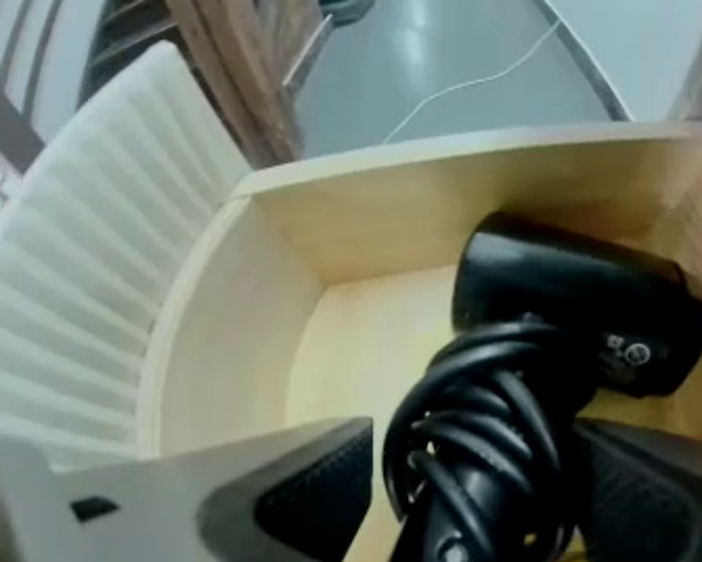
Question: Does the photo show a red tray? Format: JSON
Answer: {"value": false}

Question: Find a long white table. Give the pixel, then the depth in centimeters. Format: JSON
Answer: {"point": null, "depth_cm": null}

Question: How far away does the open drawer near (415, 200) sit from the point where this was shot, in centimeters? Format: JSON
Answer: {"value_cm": 15.1}

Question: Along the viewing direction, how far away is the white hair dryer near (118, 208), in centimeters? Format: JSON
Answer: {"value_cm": null}

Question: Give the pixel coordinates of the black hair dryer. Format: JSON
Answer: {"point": [596, 309]}

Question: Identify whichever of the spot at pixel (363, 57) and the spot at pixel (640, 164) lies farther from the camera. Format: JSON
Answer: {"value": "spot at pixel (363, 57)"}

